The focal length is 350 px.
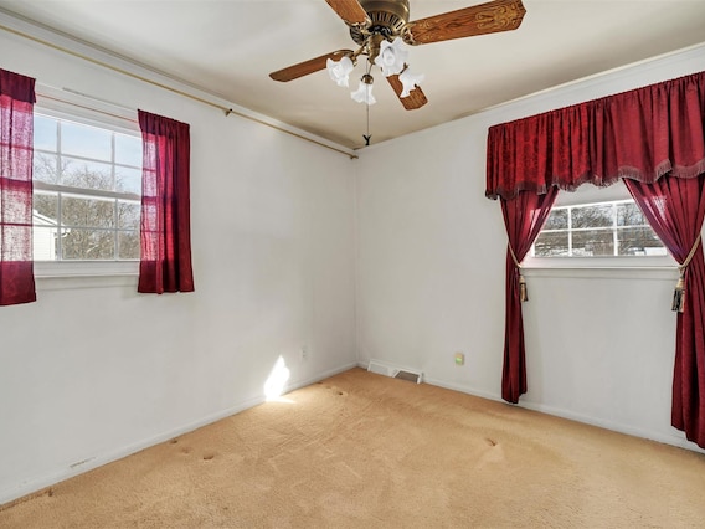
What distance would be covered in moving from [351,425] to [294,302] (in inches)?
51.1

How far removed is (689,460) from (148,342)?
11.8 feet

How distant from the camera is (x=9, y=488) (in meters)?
1.87

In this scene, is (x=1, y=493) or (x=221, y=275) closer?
(x=1, y=493)

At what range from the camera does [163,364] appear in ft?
8.19

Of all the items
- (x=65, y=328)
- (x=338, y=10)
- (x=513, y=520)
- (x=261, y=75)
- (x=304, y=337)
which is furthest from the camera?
(x=304, y=337)

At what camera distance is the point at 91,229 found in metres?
2.25

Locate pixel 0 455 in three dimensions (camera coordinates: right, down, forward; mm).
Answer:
(-1891, 1024, 1856)

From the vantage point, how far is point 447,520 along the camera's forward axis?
1694mm

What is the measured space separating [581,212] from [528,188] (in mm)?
443

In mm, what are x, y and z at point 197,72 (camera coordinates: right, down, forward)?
(-1111, -1376, 2482)

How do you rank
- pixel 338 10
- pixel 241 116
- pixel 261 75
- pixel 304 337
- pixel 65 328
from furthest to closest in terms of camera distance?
pixel 304 337 → pixel 241 116 → pixel 261 75 → pixel 65 328 → pixel 338 10

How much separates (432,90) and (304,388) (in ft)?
9.63

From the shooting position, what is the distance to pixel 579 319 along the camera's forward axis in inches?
105

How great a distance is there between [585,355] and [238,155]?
10.6ft

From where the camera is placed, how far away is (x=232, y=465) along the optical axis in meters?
2.16

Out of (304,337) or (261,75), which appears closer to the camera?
(261,75)

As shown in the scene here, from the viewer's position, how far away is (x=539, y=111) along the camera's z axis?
113 inches

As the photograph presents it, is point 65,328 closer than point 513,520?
No

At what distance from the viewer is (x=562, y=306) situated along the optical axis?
9.00 ft

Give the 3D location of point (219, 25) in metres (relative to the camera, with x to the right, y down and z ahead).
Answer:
(-0.77, -1.37, 1.99)

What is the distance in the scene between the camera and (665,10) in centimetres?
188

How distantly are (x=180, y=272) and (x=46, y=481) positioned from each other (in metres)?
1.39
